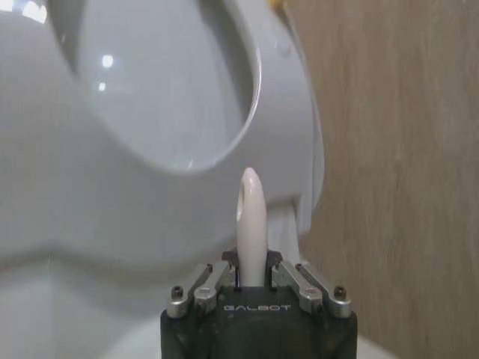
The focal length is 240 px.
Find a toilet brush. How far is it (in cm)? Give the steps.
Location: (251, 224)
Edges: (236, 227), (266, 227)
Size in the image = 266 - 236 = 30 px
True size: about 2.3 cm
Depth = focal length * true size / size in the image = 240 * 2.3 / 30 = 18.4 cm
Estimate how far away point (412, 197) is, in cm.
50.8
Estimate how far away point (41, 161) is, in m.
0.15
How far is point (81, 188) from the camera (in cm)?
17.1
